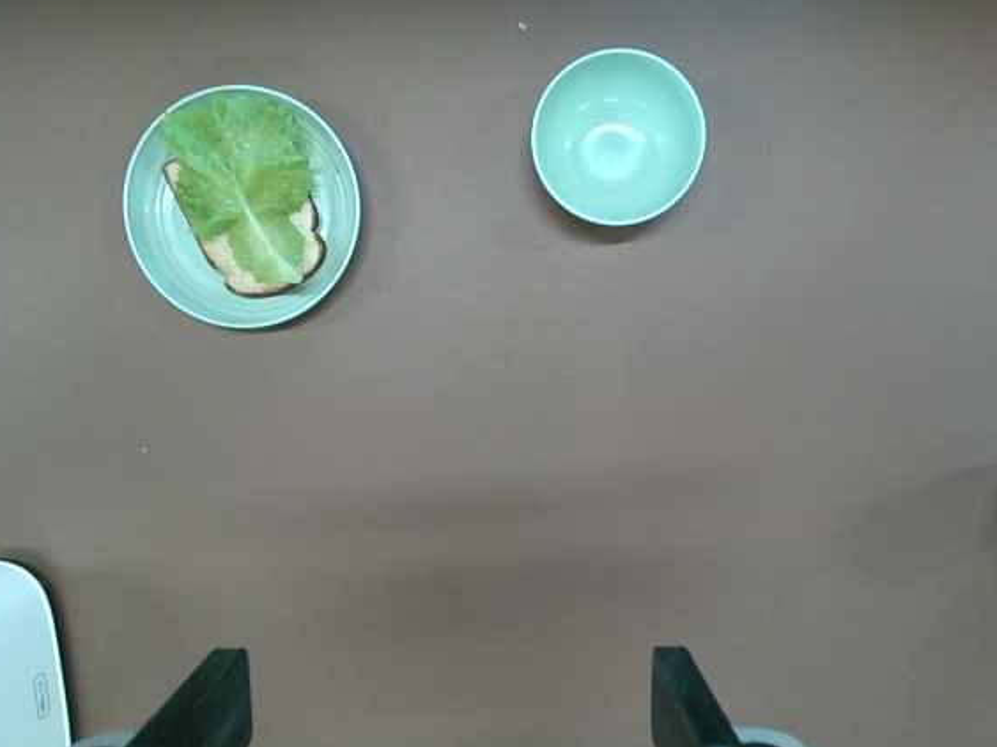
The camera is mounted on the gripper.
### width check, the pale-green bowl at pixel [618, 135] vs 8.8 inches: is it wider
nope

### Please report the distance between the lens and the green plate at pixel [165, 250].
About 23.0 inches.

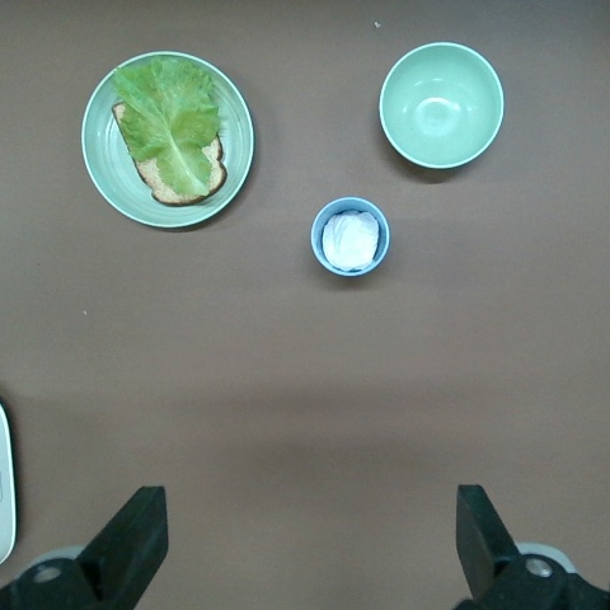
### Please report the distance between the lens and the blue cup.
About 21.2 inches.

